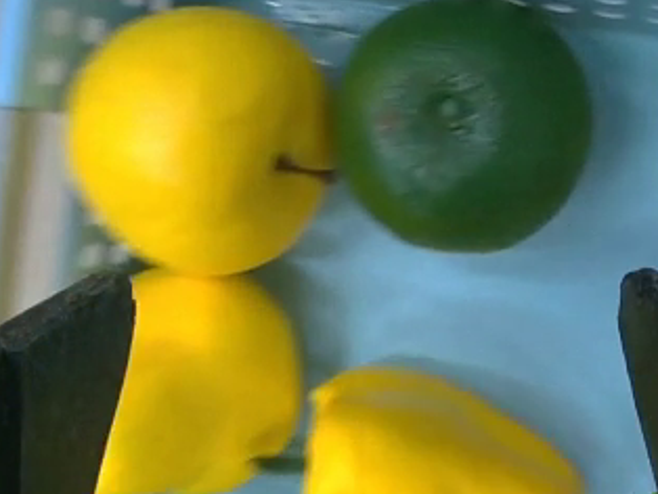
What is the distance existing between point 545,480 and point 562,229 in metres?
0.079

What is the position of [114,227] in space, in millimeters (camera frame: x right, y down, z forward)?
(-63, -6, 245)

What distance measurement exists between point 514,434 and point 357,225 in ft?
0.286

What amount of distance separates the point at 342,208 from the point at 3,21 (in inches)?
4.79

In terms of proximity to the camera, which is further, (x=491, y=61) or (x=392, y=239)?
(x=392, y=239)

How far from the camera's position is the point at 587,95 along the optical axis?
225 millimetres

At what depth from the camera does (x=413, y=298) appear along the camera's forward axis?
283 millimetres

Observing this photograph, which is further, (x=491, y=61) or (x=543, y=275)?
(x=543, y=275)

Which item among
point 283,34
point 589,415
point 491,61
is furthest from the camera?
point 589,415

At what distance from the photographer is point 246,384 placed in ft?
0.836

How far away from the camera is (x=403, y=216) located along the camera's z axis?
0.761 feet

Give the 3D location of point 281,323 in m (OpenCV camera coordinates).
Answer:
(-0.015, 0.025, 0.271)

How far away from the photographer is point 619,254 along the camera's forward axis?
259 mm

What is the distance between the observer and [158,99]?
8.81 inches

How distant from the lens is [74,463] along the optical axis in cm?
12.7

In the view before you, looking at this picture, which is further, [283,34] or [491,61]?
[283,34]

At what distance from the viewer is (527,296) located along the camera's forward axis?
0.270 meters

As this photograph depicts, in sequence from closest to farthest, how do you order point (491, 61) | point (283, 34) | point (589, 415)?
point (491, 61)
point (283, 34)
point (589, 415)

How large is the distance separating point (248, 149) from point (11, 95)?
6.9cm

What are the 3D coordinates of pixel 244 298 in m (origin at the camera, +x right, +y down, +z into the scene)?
(-0.026, 0.016, 0.264)

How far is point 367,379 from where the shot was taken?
0.260 m

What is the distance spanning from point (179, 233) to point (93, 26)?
6.9cm
